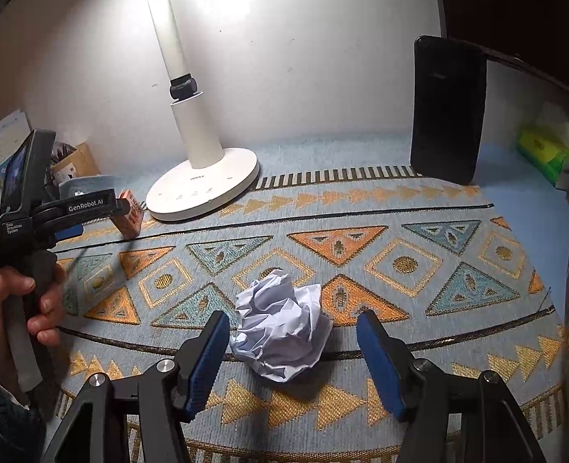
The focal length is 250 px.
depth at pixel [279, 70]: 29 cm
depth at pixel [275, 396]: 11 cm
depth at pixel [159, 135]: 36 cm
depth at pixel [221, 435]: 10 cm
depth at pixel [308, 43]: 27 cm
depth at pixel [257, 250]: 20 cm
